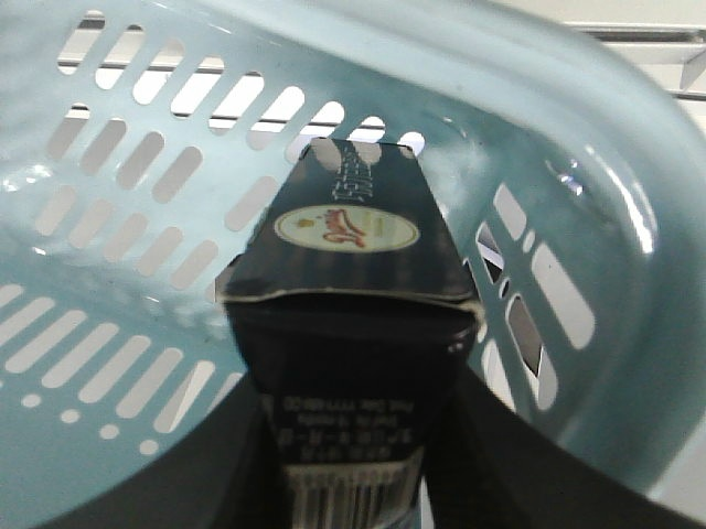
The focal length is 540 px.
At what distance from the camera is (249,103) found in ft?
0.79

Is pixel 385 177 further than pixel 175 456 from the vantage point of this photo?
Yes

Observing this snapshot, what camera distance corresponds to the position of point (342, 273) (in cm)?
8.5

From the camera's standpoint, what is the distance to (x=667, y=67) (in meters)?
0.27

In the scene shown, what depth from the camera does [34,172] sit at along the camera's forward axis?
0.867 ft

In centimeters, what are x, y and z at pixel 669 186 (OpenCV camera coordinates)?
(4.9, -1.0, 8.5)

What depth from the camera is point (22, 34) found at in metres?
0.22

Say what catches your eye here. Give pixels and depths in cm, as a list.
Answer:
- cookies [348, 220]: 10.7 cm
- slotted basket wall [132, 198]: 26.8 cm

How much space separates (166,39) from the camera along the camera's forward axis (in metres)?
0.23

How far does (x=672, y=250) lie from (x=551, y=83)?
0.115ft

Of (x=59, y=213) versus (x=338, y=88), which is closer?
(x=338, y=88)

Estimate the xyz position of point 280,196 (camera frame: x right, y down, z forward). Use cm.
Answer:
(-1.6, -1.2, 12.5)

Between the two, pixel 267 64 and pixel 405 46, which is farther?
pixel 267 64

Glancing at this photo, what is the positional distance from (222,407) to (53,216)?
0.754 ft

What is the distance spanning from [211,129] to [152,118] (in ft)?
0.09

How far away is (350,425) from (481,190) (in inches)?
6.80

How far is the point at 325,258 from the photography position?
0.297 feet

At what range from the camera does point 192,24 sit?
8.87 inches
